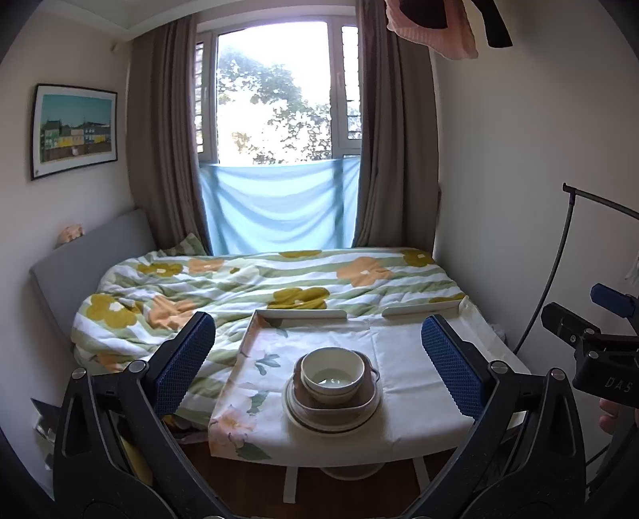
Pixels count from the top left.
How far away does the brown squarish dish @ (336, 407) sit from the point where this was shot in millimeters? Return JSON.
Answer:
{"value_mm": 360}
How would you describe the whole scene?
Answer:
This is a bedroom with a bed under a bright window, framed by dark curtains with a light blue cloth across the lower part. In front of the bed, a small table holds a stack of bowls and plates, and black gripper arms with blue pads reach in from the bottom. A framed picture of colorful houses hangs on the left wall.
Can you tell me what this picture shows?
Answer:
It shows a robot gripper in front of a cloth-covered table with stacked dishes, with a bed and a window behind it.
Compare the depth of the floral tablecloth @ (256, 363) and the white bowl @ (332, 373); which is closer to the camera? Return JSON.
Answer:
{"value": "white bowl"}
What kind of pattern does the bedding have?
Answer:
It has large orange and yellow flowers over wavy green and white stripes.
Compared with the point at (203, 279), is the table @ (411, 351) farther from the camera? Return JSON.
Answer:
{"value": false}
